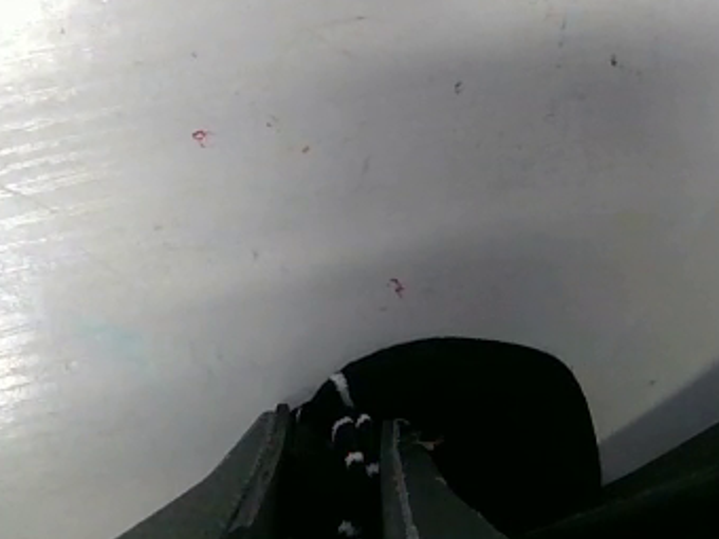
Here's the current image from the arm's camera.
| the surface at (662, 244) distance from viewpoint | 16.0 centimetres |
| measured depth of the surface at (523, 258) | 15.5 centimetres |
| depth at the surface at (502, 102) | 14.8 centimetres |
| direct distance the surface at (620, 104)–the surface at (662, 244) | 2.9 centimetres |
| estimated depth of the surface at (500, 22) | 14.5 centimetres |
